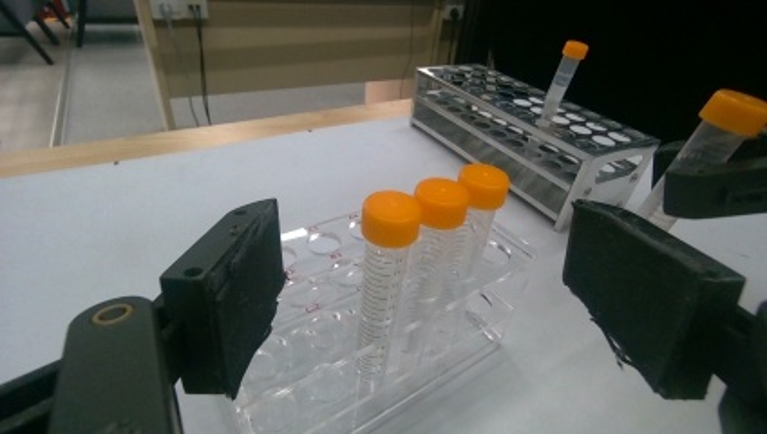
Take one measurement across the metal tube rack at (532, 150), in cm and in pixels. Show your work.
True size ~ 25.2 cm
Edges: (415, 103), (630, 193)
Size in the image = sqrt((630 - 415)**2 + (193 - 103)**2) = 233 px
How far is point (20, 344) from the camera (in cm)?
21.2
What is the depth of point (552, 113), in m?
0.376
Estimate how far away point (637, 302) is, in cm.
7.6
